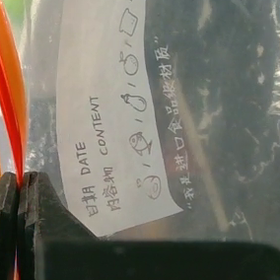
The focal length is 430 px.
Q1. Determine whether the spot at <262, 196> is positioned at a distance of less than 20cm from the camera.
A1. no

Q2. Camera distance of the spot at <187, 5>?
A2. about 41.2cm

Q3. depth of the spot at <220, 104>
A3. about 38.7cm

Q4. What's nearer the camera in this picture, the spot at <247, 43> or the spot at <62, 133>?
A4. the spot at <62, 133>

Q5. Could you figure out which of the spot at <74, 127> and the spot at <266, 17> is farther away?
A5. the spot at <266, 17>

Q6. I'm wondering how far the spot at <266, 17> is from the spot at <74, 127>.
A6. about 25.1cm

